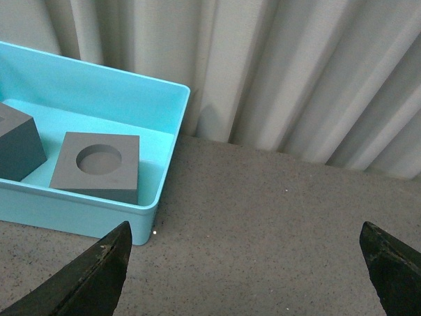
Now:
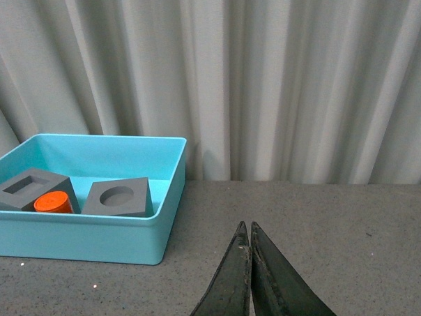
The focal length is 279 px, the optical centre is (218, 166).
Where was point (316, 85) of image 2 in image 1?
[358, 55]
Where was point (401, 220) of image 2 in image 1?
[397, 222]
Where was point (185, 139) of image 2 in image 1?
[188, 89]
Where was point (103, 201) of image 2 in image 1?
[80, 162]
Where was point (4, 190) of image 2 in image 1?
out of view
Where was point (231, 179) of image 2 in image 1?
[229, 142]
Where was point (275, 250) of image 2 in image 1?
on the gripper
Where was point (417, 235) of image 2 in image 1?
[411, 242]
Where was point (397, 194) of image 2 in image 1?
[397, 190]
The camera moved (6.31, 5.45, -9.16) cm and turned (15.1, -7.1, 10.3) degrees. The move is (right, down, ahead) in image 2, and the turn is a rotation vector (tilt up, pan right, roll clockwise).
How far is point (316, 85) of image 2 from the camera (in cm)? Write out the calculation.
Match in image 1: (358, 55)
Lens distortion: small
Without the rotation = (358, 55) rotated by (-15.1, 7.1, -10.3) degrees = (375, 104)
Parallax in x = 375 − 316 = 59 px
Pixels from centre = 375 − 218 = 157 px
Depth = (focal length × move right − pixels from centre × move ahead) ÷ parallax = (279 × 6.31 − 157 × (-9.16)) ÷ 59 = (1760.49 − (-1438.12)) ÷ 59 = 3198.61 ÷ 59 = 54.2 cm
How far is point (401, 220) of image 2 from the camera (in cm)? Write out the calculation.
Match in image 1: (397, 222)
Lens distortion: small
Without the rotation = (397, 222) rotated by (-15.1, 7.1, -10.3) degrees = (485, 270)
Parallax in x = 485 − 401 = 84 px
Pixels from centre = 485 − 218 = 267 px
Depth = (focal length × move right − pixels from centre × move ahead) ÷ parallax = (279 × 6.31 − 267 × (-9.16)) ÷ 84 = (1760.49 − (-2445.72)) ÷ 84 = 4206.21 ÷ 84 = 50.1 cm
